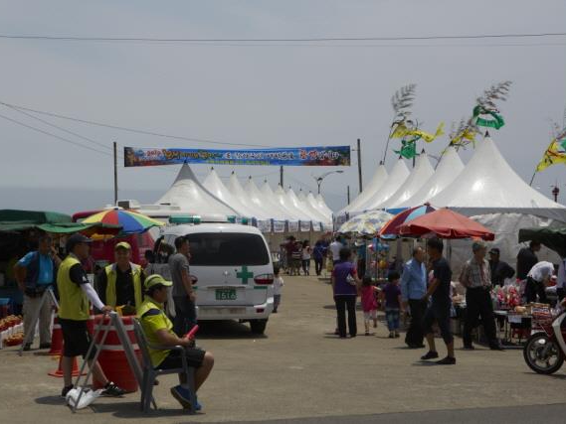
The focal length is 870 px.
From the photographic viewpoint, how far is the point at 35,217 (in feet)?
53.9

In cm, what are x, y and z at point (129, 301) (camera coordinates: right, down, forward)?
(-193, 113, 1101)

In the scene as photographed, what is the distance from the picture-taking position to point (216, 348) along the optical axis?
47.2 feet

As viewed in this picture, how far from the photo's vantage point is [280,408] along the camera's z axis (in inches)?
349

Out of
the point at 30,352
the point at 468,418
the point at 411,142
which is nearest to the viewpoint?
the point at 468,418

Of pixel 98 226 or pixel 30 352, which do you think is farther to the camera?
pixel 98 226

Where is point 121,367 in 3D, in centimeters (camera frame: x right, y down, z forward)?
(-176, 170, 953)

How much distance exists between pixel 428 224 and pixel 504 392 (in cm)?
815

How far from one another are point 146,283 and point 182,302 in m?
4.95

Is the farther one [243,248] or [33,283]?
[243,248]

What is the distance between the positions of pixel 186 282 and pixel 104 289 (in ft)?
8.56

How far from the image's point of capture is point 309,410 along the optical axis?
28.7ft

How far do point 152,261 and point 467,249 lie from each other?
8.65 metres

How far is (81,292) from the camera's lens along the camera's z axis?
9402 millimetres

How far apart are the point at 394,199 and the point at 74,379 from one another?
22.2m

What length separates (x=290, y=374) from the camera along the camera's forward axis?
1121 centimetres

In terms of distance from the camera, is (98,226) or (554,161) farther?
(554,161)

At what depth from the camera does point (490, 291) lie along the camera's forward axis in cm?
1542

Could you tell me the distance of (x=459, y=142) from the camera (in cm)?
3448

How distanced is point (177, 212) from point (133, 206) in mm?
1806

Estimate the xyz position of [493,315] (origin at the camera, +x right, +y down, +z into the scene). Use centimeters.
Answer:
(361, 177, 1487)

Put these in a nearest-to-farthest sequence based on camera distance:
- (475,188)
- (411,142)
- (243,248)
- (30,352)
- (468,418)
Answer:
(468,418) < (30,352) < (243,248) < (475,188) < (411,142)

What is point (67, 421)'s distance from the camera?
8.21 metres
